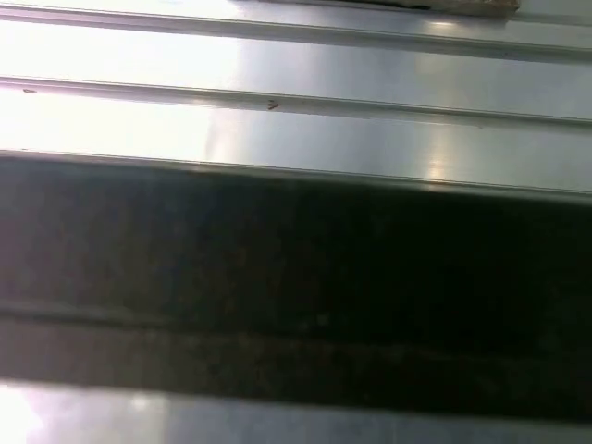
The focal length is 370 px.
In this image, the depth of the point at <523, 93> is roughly 197 millimetres.
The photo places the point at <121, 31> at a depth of 197 millimetres.
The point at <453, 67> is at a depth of 198 millimetres.
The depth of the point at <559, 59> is 198 millimetres.
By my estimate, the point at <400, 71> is 198 millimetres from the camera.
